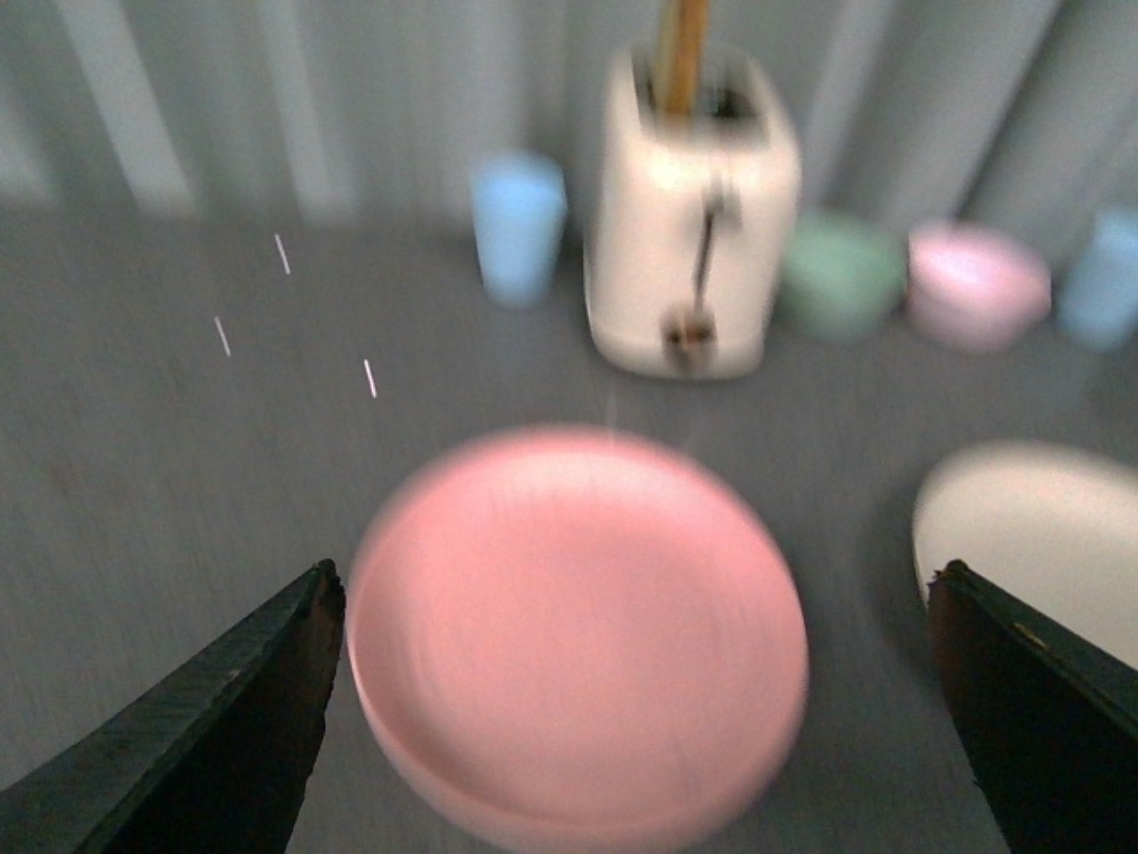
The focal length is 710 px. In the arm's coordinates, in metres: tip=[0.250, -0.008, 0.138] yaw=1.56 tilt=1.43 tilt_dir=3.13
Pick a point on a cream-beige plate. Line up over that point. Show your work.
Cream-beige plate: at (1041, 543)
Where the gripper would land: below the image
Error right in the image ~ 0.299 m
Error up in the image ~ 0.237 m
Image right, in the arm's axes = (cos(yaw), sin(yaw)) = (cos(1.56), sin(1.56)) = (0.011, 1.000)
Image up, in the arm's axes = (-sin(yaw), cos(yaw)) = (-1.000, 0.011)
Move = error right * image right + error up * image up = 0.299 * (0.011, 1.000) + 0.237 * (-1.000, 0.011) = (-0.234, 0.302) m
Target = tip + move = (0.250, -0.008) + (-0.234, 0.302) = (0.016, 0.294) m
Length of the move = sqrt((-0.234)**2 + 0.302**2) = 0.382 m
Lined up already (within 0.02 m)? 0.382 >= 0.02, so no
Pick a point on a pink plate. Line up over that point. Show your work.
Pink plate: at (578, 630)
Where the gripper would land: below the image
Error right in the image ~ 0.012 m
Error up in the image ~ 0.163 m
Image right, in the arm's axes = (cos(yaw), sin(yaw)) = (cos(1.56), sin(1.56)) = (0.011, 1.000)
Image up, in the arm's axes = (-sin(yaw), cos(yaw)) = (-1.000, 0.011)
Move = error right * image right + error up * image up = 0.012 * (0.011, 1.000) + 0.163 * (-1.000, 0.011) = (-0.163, 0.014) m
Target = tip + move = (0.250, -0.008) + (-0.163, 0.014) = (0.087, 0.006) m
Length of the move = sqrt((-0.163)**2 + 0.014**2) = 0.164 m
Lined up already (within 0.02 m)? 0.164 >= 0.02, so no
